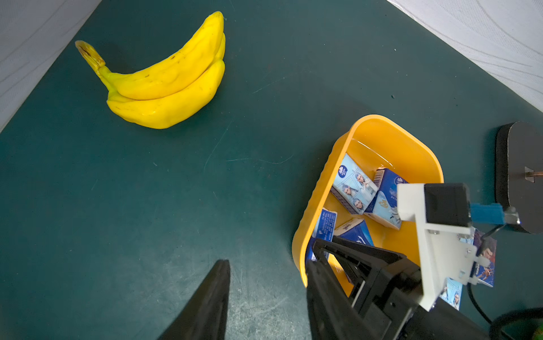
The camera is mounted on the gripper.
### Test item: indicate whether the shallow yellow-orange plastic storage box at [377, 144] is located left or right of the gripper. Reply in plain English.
Confirmed: right.

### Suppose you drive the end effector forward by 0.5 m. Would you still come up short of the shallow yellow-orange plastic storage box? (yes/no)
no

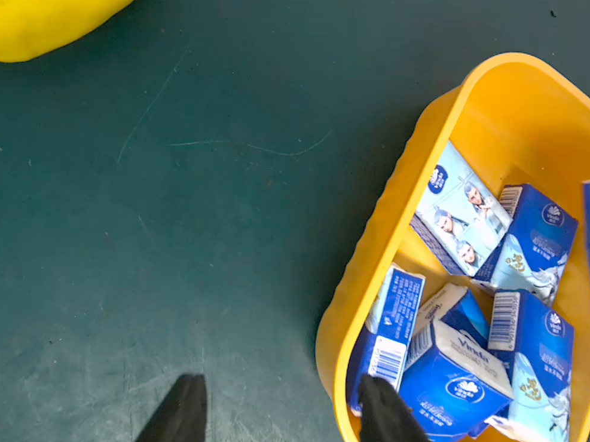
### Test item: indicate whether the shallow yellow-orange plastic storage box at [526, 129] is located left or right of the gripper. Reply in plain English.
Confirmed: right.

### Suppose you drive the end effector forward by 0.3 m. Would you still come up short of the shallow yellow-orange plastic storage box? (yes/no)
no

